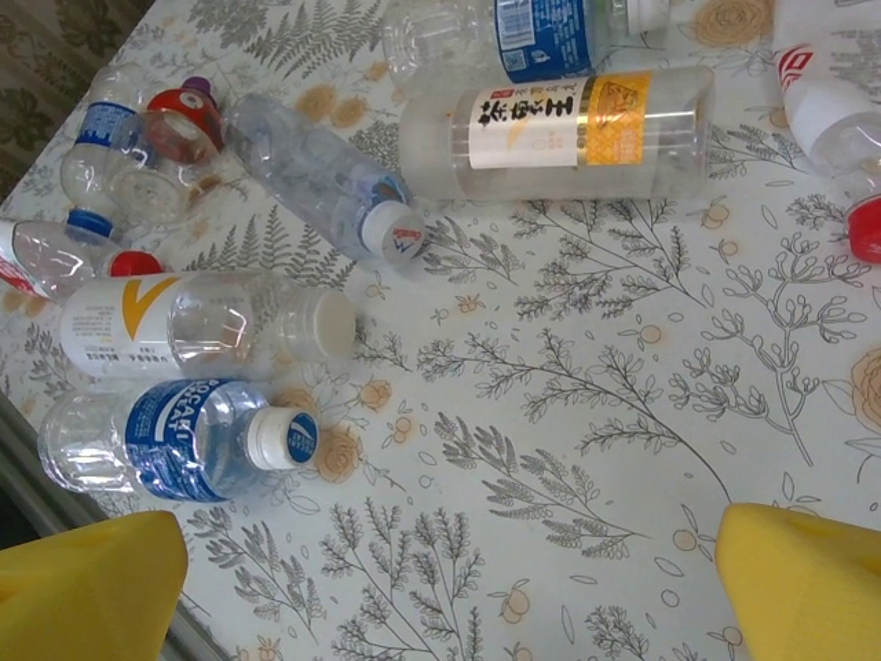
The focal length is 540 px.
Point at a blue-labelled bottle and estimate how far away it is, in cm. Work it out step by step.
Pixel: (197, 441)
Edges: (178, 380), (178, 500)
Size in the image = 500 - 380 = 120 px
Real size ≈ 6.0 cm
Distance = focal length × real size / size in the image = 540 × 6.0 / 120 = 27.0 cm
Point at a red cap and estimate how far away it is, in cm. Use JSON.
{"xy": [132, 262], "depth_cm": 38.6}
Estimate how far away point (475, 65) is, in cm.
31.9
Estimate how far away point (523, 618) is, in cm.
22.4
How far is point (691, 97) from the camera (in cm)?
22.4
